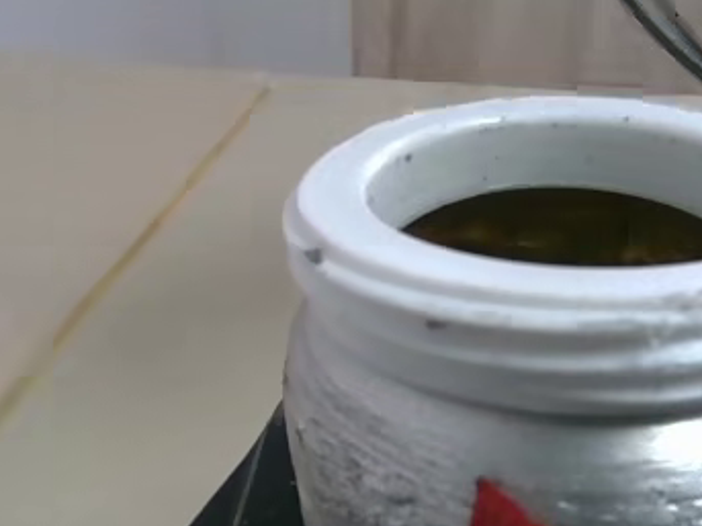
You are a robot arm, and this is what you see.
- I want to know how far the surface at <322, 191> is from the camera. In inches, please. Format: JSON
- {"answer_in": 2.4}
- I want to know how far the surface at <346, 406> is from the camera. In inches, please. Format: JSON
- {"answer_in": 2.2}
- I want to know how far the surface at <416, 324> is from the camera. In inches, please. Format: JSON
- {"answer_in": 2.0}
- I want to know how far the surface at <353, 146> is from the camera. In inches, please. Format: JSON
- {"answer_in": 2.6}
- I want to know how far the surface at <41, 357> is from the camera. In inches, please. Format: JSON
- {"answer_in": 13.7}
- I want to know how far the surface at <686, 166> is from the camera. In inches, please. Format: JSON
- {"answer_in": 2.6}
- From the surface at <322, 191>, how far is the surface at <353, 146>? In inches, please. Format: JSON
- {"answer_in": 0.3}
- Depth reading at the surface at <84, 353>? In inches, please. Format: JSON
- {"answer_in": 13.8}
